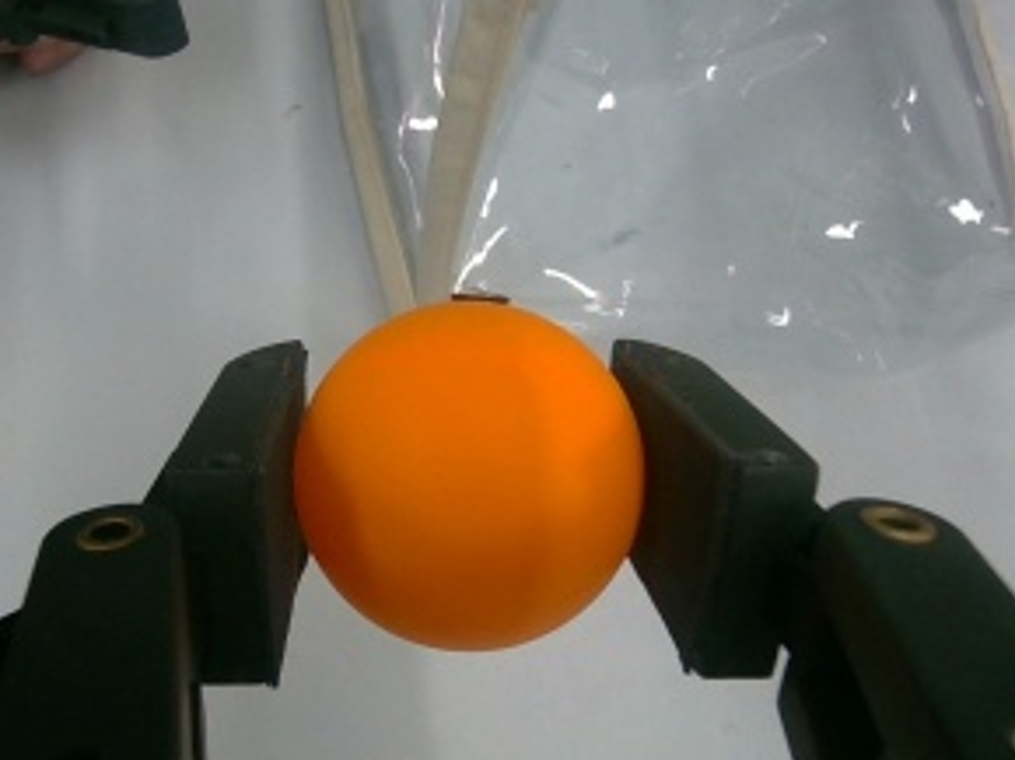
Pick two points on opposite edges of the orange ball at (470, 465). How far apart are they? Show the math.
Actual size ~ 4.4 cm
Edges: (470, 302), (470, 649)
Size in pixels = 649 - 302 = 347 px
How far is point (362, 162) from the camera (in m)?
0.293
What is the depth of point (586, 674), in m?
0.252
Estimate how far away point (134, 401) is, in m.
0.286
